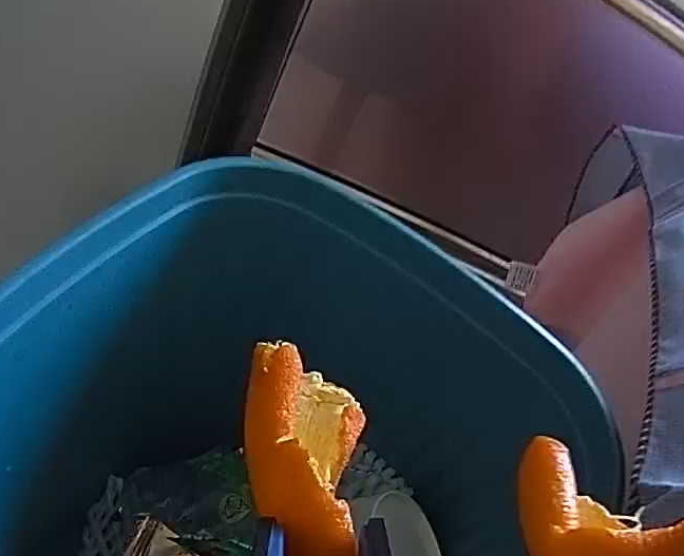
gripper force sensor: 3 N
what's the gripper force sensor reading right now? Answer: it's reading 3 N.
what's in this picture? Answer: a view down into a blue bin with some trash at the bottom, with pieces of orange peel in front of it and a mesh-like grey item off to the right.
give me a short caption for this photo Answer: orange peel over a blue bin
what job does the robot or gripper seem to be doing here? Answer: it looks like it's throwing orange peel away in a bin.
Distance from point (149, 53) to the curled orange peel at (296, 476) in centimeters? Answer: 46.2 centimetres.
